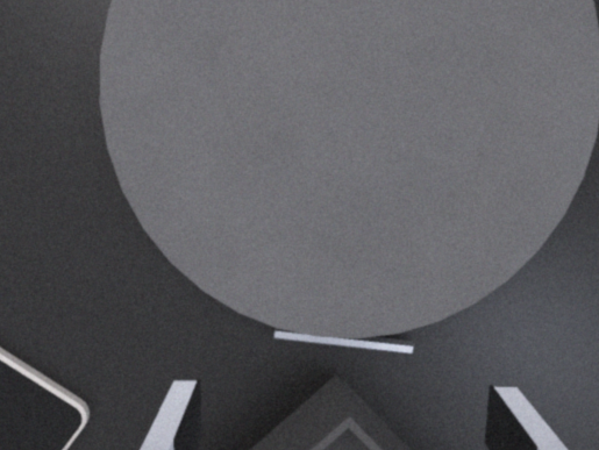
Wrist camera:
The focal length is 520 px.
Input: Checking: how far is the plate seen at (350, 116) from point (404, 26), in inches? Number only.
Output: 2.2
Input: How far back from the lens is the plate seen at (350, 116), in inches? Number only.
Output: 11.2
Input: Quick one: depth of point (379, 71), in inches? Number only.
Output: 11.1
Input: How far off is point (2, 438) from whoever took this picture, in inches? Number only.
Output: 11.8
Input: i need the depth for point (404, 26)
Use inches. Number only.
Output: 11.0
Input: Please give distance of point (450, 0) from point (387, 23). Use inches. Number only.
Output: 1.4
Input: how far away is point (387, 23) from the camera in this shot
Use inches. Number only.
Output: 10.9
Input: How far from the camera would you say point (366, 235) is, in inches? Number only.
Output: 11.7
